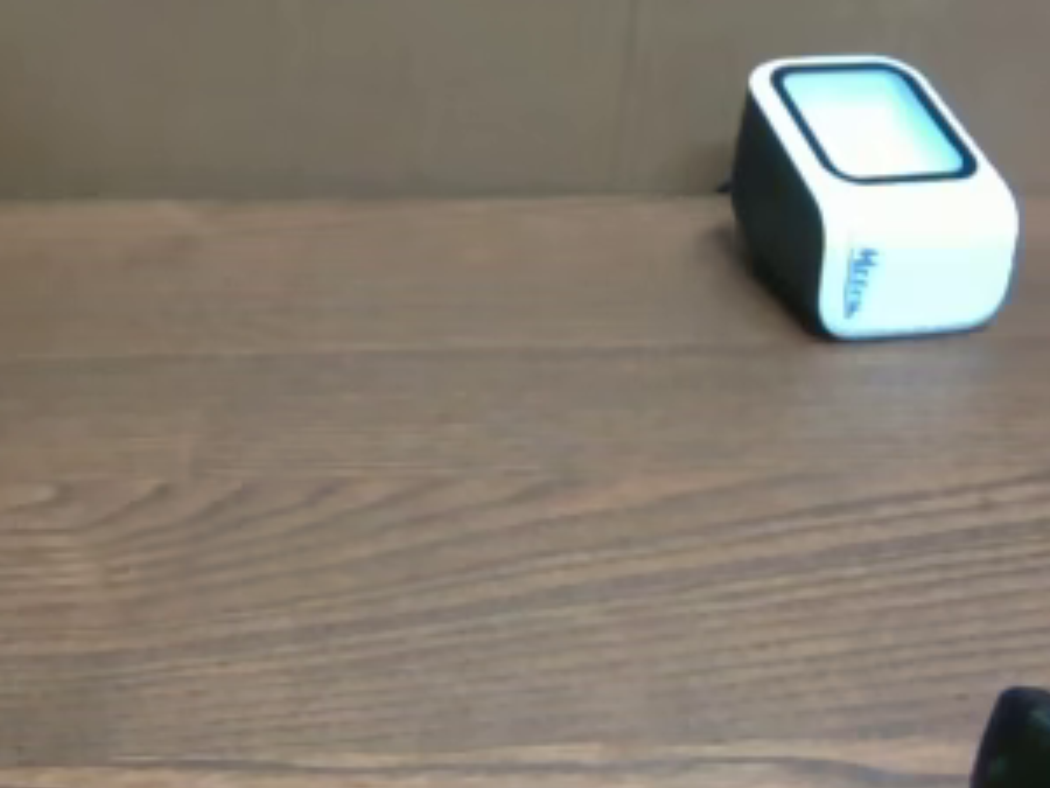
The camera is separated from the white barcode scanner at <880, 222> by 46.0 centimeters.
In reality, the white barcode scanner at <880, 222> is 11.9 centimeters wide.
